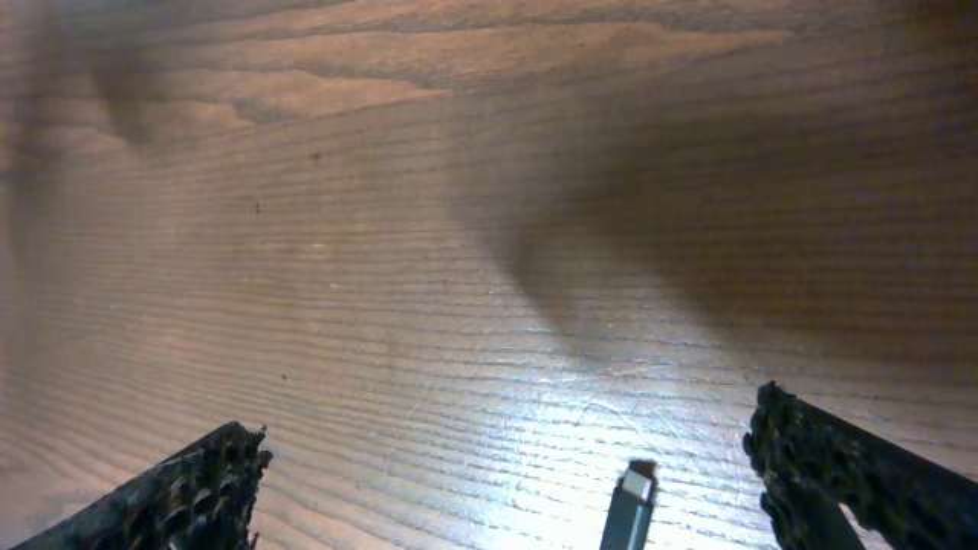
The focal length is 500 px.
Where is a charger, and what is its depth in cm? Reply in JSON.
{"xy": [627, 504], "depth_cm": 14.3}
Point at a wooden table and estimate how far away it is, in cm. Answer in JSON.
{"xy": [457, 182], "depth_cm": 16.9}
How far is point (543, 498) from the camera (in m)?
0.16
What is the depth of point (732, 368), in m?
0.13
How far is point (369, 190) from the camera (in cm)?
18.5
